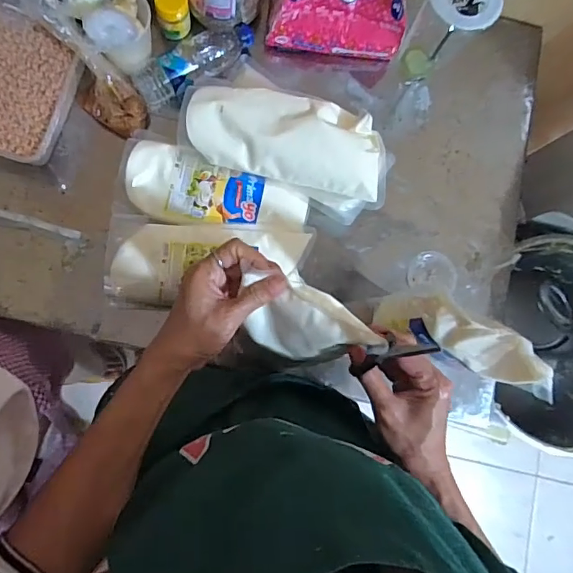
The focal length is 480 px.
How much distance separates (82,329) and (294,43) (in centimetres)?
49.2

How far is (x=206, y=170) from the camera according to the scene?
599mm

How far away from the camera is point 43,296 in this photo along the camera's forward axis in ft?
1.961

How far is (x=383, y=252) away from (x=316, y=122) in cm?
21.2

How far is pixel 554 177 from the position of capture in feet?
2.989

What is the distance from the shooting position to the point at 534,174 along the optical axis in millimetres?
961

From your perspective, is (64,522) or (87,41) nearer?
(64,522)

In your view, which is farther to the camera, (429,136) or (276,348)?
(429,136)

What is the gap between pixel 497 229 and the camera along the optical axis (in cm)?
68.6

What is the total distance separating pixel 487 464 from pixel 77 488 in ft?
4.421

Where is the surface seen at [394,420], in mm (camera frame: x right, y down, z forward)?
(87, 109, 406)

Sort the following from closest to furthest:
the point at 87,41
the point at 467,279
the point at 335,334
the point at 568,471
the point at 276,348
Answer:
1. the point at 335,334
2. the point at 276,348
3. the point at 87,41
4. the point at 467,279
5. the point at 568,471

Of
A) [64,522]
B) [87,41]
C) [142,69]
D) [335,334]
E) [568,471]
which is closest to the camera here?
[64,522]

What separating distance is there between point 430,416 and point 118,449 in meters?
0.249

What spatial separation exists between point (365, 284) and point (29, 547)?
1.599 feet

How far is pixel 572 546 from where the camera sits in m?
1.381

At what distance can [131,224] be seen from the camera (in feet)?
1.923

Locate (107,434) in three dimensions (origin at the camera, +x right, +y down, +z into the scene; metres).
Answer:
(-0.134, 0.110, 0.354)

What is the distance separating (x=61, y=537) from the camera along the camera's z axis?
1.040 ft

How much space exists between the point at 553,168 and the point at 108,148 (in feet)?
2.611

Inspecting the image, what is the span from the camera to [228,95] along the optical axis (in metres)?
0.561

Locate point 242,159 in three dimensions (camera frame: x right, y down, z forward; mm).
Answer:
(-55, -158, 578)
